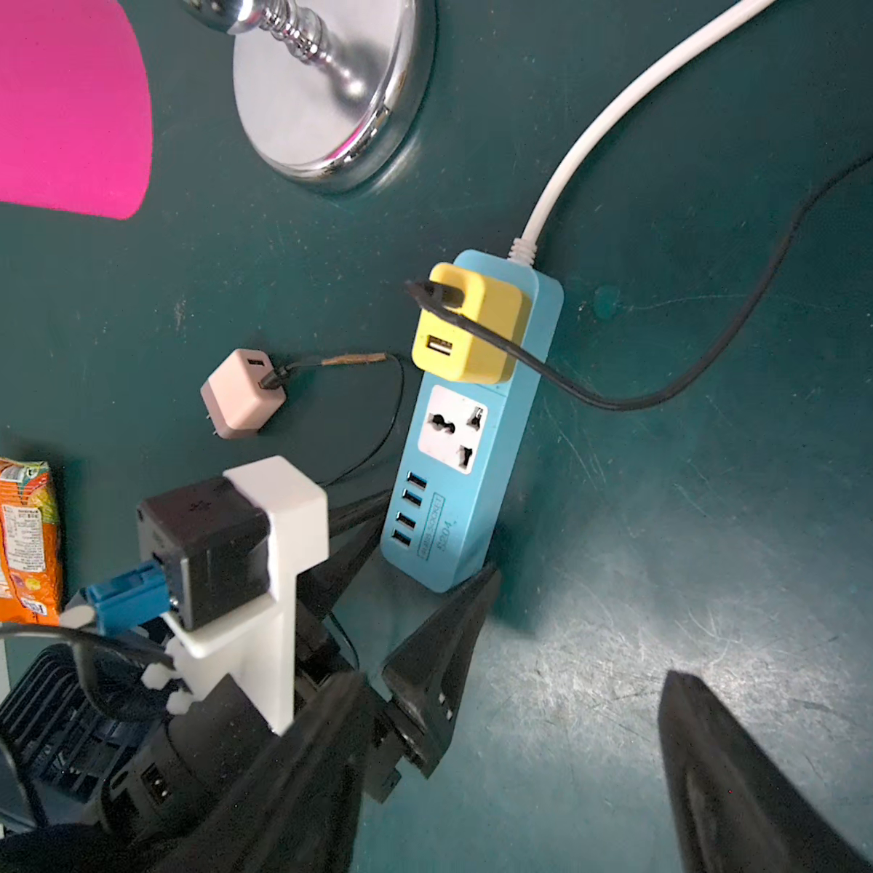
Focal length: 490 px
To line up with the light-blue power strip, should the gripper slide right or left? Left.
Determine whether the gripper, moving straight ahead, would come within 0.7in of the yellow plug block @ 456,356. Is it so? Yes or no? No.
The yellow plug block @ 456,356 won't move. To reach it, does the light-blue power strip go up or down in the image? Up.
